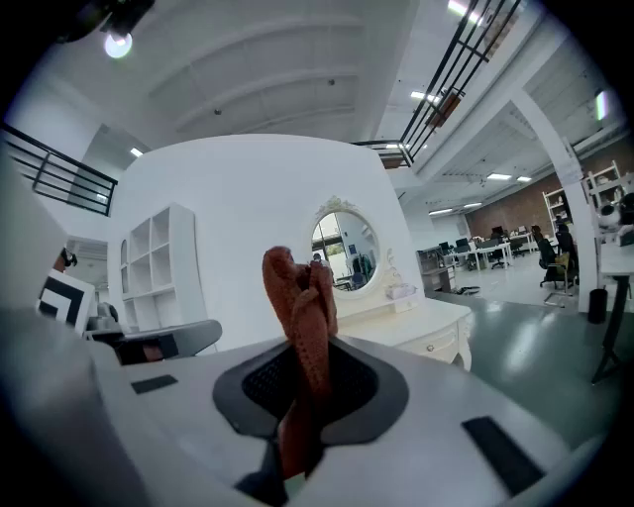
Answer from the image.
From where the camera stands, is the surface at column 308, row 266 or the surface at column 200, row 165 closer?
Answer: the surface at column 308, row 266
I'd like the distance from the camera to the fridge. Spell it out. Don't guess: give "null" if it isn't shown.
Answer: null
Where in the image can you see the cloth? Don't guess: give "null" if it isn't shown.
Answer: column 302, row 327
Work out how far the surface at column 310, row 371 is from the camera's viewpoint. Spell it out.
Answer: eight centimetres
